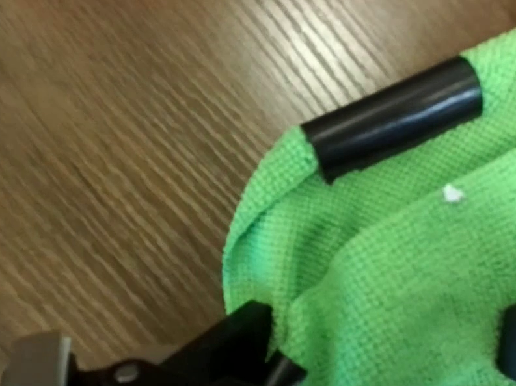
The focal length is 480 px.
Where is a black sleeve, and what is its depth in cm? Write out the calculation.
Location: (395, 119)
Edge pixels: (316, 153), (479, 82)
Apparent size = √((479 − 316)² + (153 − 82)²) = 178 px
True size ≈ 5.2 cm
Distance from the camera = focal length × true size ÷ apparent size = 480 × 5.2 ÷ 178 = 14.0 cm
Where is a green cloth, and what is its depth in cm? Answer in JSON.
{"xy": [481, 251], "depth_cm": 14.2}
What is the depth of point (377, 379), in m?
0.142
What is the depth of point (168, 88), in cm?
15.5
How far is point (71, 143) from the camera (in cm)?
15.6
